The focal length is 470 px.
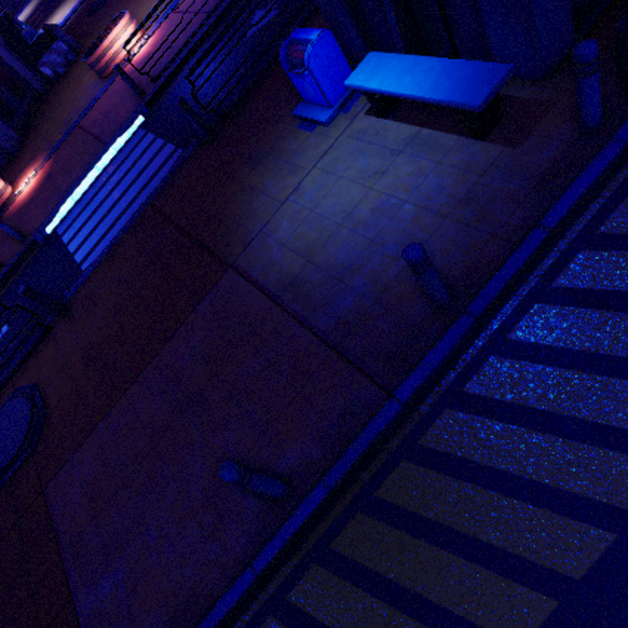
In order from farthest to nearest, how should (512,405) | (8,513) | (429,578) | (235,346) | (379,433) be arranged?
(8,513)
(235,346)
(379,433)
(512,405)
(429,578)

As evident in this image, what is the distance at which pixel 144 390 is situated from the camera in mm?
7543

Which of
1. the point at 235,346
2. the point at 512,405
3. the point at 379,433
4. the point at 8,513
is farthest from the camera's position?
the point at 8,513

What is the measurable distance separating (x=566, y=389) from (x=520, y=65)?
434cm

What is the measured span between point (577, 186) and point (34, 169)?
16.5 meters

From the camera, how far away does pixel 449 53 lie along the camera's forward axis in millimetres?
7289

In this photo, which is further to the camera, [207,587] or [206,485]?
[206,485]

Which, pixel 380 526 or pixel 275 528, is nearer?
pixel 380 526

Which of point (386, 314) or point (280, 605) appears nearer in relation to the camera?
point (280, 605)

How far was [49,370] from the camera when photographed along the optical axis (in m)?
9.32

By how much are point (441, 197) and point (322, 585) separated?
4893 millimetres

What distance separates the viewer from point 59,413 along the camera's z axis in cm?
844

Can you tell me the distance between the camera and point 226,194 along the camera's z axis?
9.04 meters

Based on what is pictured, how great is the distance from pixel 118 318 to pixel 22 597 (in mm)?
4795

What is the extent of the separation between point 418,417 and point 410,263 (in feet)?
5.66

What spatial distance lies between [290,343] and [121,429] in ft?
10.7

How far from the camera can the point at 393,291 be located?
6.07 metres

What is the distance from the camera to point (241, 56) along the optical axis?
12.0 metres

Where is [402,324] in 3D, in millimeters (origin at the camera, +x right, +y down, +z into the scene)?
(1036, 130, 5778)

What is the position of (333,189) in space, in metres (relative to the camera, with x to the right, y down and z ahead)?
(0.27, -1.95, 7.55)

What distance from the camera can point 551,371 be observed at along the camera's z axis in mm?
4923

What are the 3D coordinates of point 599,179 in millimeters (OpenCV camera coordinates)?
(3118, -1477, 5565)

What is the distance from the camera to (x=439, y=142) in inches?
272
